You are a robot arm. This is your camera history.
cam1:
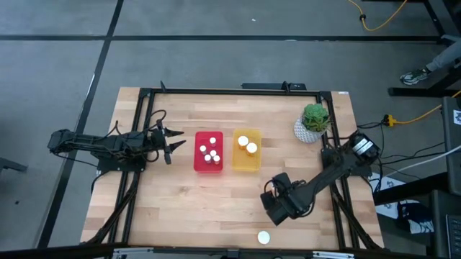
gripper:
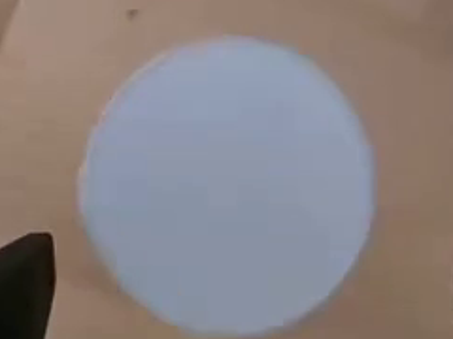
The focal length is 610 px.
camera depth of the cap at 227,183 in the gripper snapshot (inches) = 3.5
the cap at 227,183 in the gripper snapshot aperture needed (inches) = 1.7
